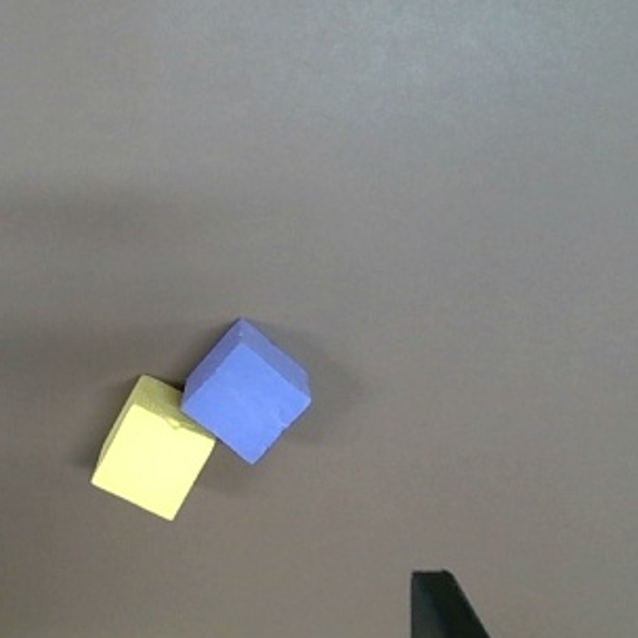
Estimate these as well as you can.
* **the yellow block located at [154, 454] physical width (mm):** 61
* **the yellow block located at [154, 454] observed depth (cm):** 52
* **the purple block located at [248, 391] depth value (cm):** 50
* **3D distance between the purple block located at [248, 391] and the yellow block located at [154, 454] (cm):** 7
